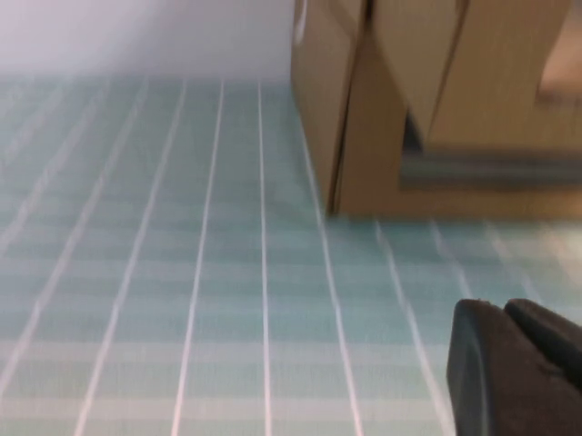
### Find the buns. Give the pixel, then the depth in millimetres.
I'd need a view that shows the buns, and this one doesn't.

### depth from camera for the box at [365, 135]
413 millimeters.

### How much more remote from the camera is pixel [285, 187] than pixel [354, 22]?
123 millimeters.

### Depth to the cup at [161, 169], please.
I don't see the cup anywhere in the frame.

